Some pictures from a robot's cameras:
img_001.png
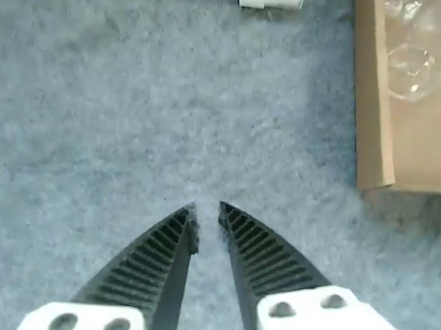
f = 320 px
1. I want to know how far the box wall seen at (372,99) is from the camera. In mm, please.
About 175 mm
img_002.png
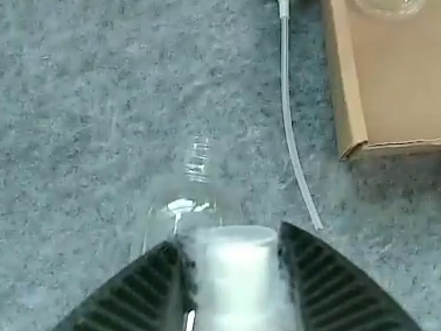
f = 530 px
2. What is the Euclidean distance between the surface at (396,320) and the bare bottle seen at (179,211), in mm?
About 138 mm
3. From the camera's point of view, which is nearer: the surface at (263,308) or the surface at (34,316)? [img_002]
The surface at (263,308)
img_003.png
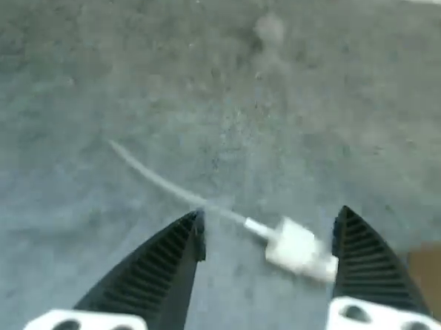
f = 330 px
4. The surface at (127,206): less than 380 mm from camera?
Yes
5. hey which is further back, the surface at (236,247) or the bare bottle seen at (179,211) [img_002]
The bare bottle seen at (179,211)
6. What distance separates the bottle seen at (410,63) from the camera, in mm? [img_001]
About 209 mm
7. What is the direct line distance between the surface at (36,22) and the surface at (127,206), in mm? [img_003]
About 136 mm
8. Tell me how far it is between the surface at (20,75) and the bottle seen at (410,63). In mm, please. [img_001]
About 270 mm
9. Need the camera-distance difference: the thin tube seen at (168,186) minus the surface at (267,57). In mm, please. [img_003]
About -33 mm
